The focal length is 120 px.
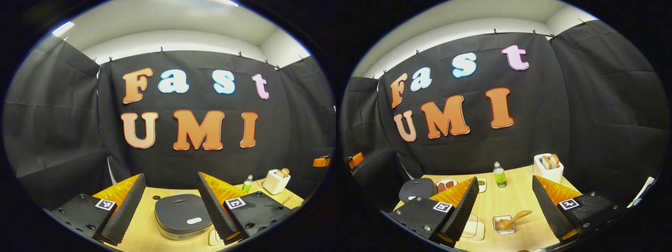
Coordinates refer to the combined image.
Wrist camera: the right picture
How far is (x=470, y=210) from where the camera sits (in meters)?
0.08

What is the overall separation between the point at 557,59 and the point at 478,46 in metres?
0.68

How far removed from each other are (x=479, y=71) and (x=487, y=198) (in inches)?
37.69

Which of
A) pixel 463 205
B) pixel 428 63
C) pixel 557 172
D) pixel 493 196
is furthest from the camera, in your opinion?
pixel 428 63

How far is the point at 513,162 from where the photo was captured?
877 mm

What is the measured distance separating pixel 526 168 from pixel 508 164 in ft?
0.50

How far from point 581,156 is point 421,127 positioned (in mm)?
1349

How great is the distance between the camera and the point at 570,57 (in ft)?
1.97

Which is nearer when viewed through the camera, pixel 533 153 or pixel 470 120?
pixel 470 120

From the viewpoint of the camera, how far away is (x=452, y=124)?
76.6 centimetres

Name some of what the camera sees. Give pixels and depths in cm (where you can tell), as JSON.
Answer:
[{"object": "toaster", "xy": [548, 168], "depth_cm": 49.0}, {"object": "green bottle", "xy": [499, 175], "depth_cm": 58.4}, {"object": "small clear square container", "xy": [504, 224]}, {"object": "rice cooker", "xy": [417, 189]}]

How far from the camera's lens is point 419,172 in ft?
3.05

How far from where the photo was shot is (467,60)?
68.3 cm

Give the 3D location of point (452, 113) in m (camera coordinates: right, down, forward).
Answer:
(-0.372, -0.102, 0.749)

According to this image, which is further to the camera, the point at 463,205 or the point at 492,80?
the point at 492,80

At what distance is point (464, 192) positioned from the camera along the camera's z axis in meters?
0.10

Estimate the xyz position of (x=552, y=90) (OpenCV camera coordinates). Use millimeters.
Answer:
(380, -323, 784)

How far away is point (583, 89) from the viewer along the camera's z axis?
0.62 meters
